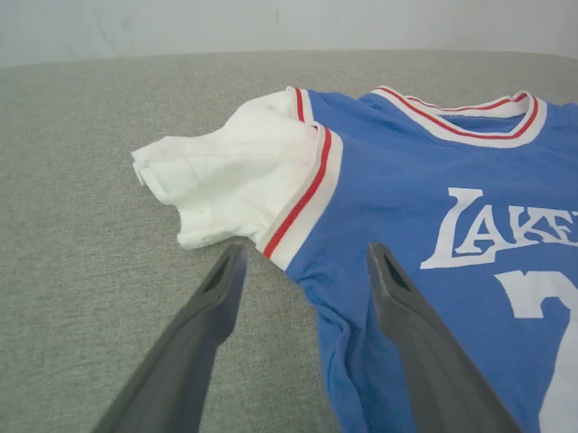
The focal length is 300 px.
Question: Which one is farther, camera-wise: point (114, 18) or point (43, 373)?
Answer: point (114, 18)

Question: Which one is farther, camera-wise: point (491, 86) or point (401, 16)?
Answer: point (401, 16)

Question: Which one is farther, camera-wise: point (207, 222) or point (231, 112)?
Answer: point (231, 112)

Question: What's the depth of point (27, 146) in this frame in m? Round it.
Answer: 0.22 meters

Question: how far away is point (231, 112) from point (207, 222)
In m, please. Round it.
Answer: 0.12 meters

